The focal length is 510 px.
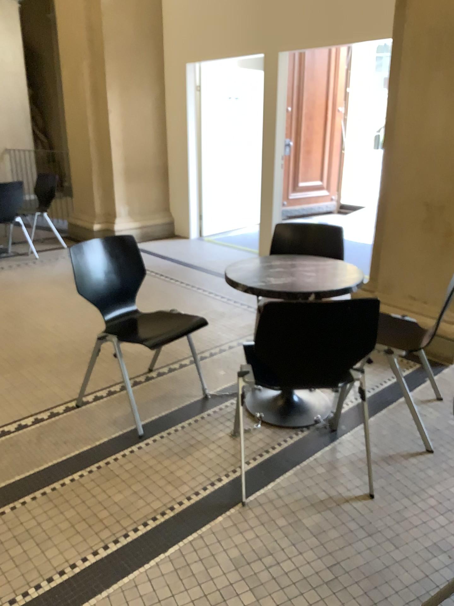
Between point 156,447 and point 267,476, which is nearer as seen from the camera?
point 267,476

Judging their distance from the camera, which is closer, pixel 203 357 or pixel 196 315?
pixel 203 357

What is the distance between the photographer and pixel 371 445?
2281 mm

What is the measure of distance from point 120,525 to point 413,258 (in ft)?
7.64

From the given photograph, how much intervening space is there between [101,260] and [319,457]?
1399 mm

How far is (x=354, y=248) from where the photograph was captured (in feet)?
10.9

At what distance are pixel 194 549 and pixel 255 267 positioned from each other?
1.26 meters

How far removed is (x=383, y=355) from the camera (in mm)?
3023

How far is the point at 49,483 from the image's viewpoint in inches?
80.6

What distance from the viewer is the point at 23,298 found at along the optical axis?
13.7 feet

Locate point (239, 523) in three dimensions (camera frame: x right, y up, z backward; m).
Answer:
(0.04, -0.80, -1.84)

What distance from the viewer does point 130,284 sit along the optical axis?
107 inches

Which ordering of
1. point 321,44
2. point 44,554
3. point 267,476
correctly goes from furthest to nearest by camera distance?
point 321,44, point 267,476, point 44,554

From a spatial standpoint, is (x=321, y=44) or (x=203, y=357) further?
(x=321, y=44)

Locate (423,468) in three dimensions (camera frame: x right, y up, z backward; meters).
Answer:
(0.82, -0.70, -2.13)

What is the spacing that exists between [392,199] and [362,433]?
5.29 feet

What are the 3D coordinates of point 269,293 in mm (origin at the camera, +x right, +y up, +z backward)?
(163, 30, -1988)

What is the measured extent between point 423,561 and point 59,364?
220 centimetres

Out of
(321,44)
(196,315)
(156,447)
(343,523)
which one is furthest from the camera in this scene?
(321,44)

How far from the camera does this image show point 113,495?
1.98m

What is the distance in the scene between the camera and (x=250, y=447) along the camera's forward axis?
2.28m

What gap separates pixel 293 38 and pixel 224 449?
3.89m

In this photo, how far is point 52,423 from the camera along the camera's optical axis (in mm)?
2443
